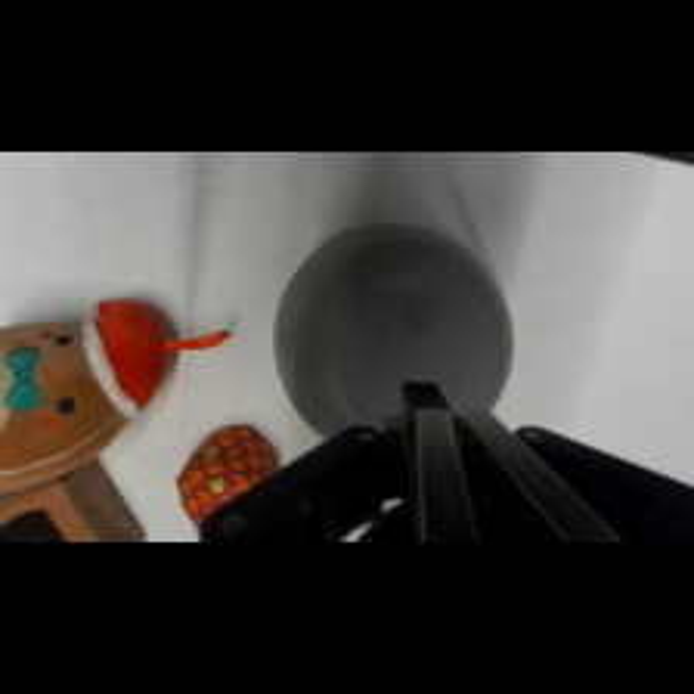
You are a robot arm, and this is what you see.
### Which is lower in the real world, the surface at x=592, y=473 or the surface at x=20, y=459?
The surface at x=20, y=459

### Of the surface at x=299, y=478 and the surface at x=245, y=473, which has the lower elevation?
The surface at x=245, y=473

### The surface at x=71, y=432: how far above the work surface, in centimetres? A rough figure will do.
Approx. 7 centimetres

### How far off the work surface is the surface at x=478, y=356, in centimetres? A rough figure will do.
Approx. 6 centimetres

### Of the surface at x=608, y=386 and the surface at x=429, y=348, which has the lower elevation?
The surface at x=608, y=386

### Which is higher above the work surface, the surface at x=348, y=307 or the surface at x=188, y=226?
The surface at x=348, y=307

